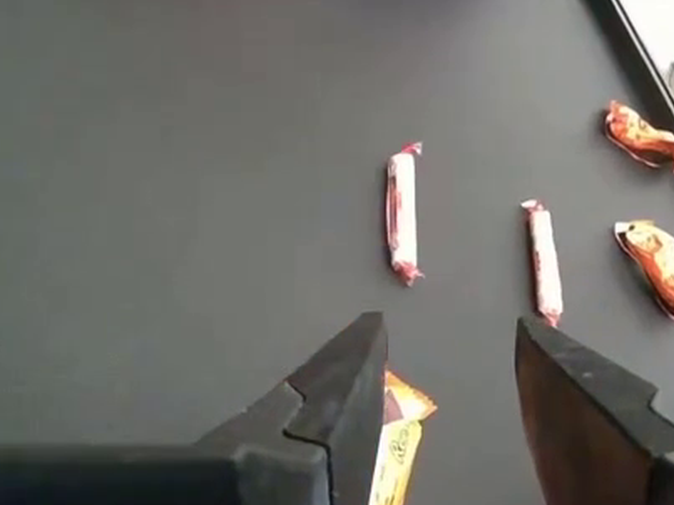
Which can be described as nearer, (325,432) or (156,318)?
(325,432)

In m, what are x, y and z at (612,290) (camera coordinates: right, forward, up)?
(0.175, 0.326, -0.024)

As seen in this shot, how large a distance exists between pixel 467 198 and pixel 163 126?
164 millimetres

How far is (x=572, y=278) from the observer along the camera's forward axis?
1.035ft

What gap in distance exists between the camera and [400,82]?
12.72 inches

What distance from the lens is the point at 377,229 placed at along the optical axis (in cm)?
27.2

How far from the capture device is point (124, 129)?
9.54 inches

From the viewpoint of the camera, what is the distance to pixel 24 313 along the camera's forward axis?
0.200 m

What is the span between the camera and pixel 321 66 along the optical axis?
0.995 ft

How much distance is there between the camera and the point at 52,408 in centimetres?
19.2

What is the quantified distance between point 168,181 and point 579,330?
232mm

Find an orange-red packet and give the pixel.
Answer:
[388,460]

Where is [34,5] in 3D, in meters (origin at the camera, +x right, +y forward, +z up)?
(-0.130, 0.249, 0.107)

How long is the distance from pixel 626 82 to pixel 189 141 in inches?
14.95

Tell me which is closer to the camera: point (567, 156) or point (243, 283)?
point (243, 283)

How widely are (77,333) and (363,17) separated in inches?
9.52

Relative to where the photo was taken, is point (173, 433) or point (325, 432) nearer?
point (325, 432)

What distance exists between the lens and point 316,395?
0.237ft
